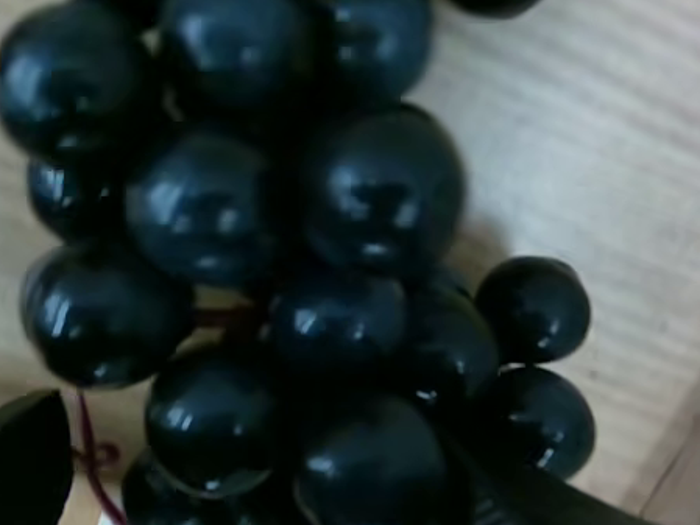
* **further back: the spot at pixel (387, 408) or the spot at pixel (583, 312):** spot at pixel (583, 312)
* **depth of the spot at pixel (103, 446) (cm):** 13
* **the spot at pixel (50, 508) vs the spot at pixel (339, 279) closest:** spot at pixel (339, 279)
